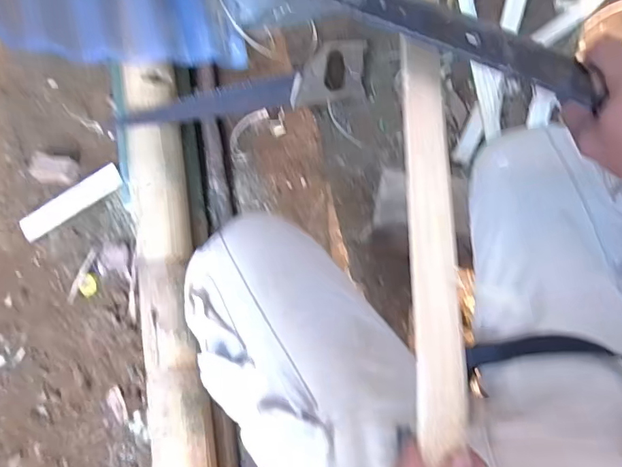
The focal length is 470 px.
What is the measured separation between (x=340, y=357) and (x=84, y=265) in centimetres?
47.2

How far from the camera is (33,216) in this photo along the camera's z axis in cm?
74.3

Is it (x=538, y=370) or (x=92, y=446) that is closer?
(x=538, y=370)

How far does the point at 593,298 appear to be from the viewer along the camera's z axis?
1.295ft

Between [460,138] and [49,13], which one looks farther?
[460,138]

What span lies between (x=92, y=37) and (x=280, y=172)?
1.107 feet

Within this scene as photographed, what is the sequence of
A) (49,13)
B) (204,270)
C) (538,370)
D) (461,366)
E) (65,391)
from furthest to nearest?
(65,391) → (49,13) → (204,270) → (538,370) → (461,366)

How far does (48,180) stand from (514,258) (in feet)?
2.167

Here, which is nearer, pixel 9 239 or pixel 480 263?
pixel 480 263

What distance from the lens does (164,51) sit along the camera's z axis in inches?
27.96

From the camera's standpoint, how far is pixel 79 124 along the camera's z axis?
0.757m

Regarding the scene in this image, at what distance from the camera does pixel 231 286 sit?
45.9 cm

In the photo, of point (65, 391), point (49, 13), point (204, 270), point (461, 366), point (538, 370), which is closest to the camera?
point (461, 366)

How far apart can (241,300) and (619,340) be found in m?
0.322

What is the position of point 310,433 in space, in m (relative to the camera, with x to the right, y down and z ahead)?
(0.000, 0.172, 0.405)

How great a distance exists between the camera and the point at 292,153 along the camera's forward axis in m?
0.798

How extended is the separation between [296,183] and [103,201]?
0.998 feet

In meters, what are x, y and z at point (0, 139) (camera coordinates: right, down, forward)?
(-0.514, -0.156, 0.777)

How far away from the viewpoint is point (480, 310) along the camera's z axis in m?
0.486

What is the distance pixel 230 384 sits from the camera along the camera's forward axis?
442 mm

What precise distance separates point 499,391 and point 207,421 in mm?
406

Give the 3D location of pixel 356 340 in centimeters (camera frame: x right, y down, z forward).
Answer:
(4.2, 10.0, 44.1)

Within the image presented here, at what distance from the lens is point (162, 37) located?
708 millimetres
